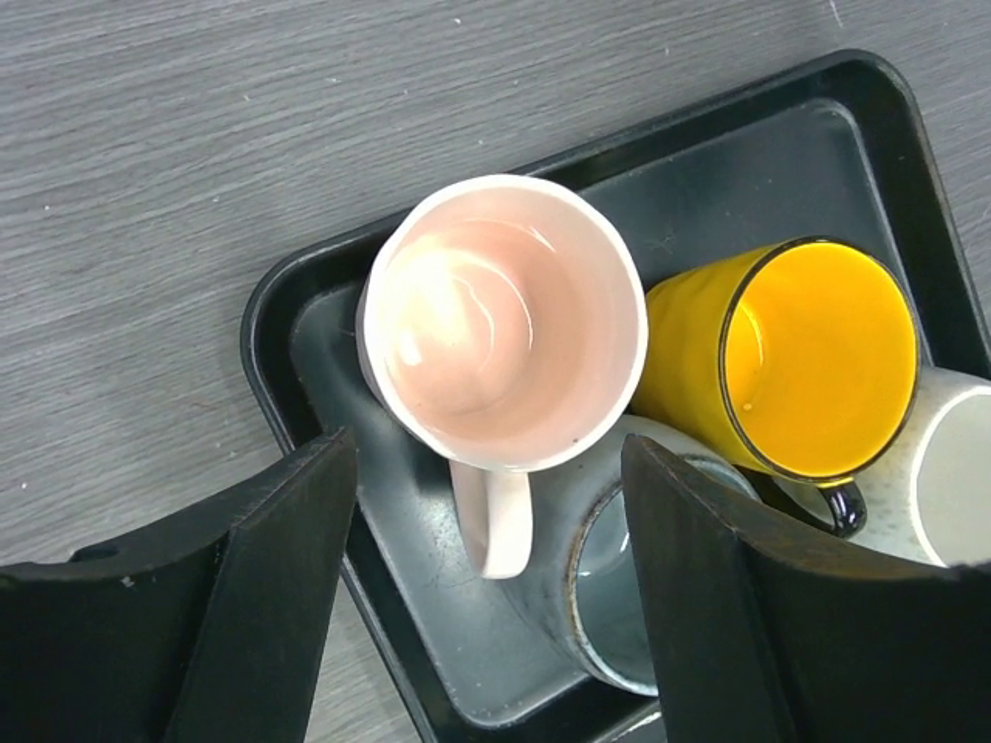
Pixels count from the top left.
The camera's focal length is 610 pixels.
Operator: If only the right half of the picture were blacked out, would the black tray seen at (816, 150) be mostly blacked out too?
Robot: Yes
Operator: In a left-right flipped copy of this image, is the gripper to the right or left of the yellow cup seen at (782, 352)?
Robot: Right
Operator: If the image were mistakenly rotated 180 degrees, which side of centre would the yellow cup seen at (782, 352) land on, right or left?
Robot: Left
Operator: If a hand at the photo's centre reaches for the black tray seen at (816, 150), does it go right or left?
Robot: Right
